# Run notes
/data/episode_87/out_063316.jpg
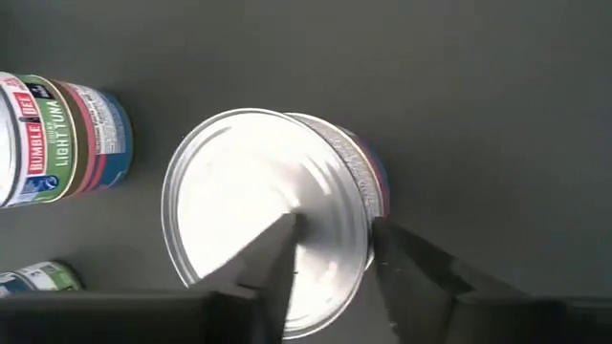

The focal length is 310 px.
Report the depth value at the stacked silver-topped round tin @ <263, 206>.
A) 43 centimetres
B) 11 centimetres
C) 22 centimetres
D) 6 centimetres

B)

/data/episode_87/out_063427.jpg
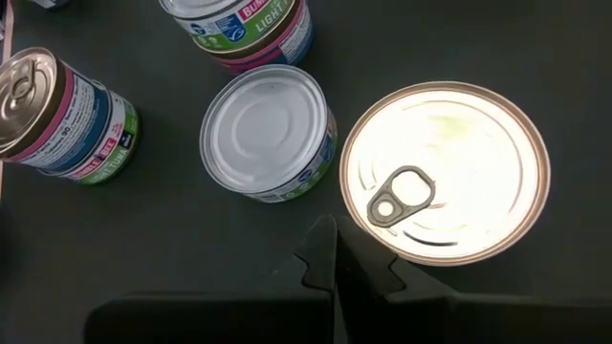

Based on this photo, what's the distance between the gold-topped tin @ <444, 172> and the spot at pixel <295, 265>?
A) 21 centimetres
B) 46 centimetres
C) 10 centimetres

C)

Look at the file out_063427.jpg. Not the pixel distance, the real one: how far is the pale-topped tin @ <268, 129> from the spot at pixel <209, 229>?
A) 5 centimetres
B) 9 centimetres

B)

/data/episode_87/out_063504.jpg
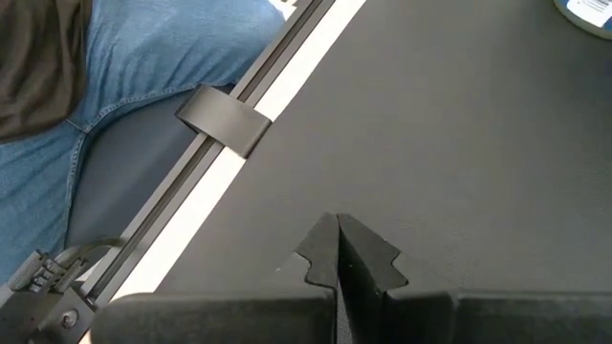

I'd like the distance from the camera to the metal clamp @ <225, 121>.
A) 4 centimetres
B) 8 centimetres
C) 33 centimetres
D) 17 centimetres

D)

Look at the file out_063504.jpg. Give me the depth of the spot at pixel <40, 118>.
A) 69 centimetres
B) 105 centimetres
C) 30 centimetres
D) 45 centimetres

D)

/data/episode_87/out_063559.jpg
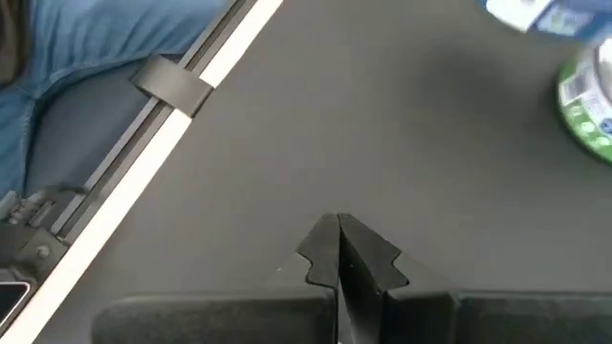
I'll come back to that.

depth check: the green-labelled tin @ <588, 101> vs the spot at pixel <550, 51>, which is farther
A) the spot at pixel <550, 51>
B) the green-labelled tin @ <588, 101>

A)

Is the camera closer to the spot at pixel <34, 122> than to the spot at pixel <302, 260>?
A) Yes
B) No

B)

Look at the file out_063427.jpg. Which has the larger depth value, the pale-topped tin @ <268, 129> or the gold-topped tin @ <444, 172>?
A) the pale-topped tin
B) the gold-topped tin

A)

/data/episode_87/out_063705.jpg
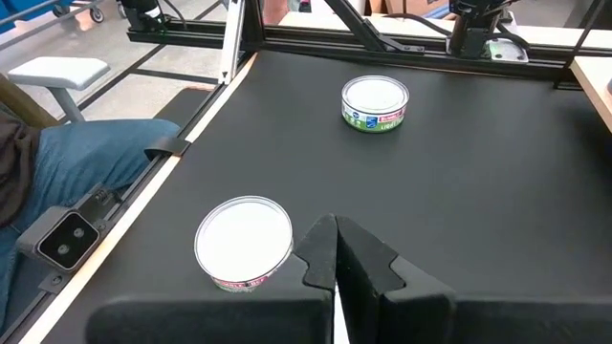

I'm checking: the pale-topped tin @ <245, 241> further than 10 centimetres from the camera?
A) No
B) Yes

B)

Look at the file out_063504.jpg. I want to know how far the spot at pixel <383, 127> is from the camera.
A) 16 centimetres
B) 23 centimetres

A)

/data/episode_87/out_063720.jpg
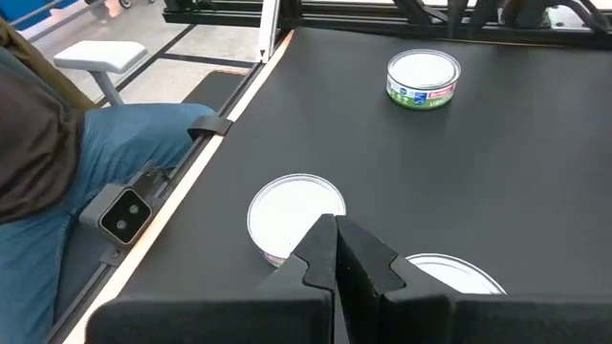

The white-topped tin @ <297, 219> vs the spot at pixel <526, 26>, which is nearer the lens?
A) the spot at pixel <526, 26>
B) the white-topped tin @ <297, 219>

B)

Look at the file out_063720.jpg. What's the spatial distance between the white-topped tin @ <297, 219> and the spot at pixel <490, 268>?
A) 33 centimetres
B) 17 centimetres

B)

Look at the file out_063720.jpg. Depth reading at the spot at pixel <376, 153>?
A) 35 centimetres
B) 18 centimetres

A)

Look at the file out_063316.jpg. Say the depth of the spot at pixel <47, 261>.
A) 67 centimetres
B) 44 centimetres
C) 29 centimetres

C)

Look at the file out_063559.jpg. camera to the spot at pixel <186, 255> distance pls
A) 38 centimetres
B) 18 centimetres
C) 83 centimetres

B)

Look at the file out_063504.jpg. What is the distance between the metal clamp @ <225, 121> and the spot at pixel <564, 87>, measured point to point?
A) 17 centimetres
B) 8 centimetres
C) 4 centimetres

A)

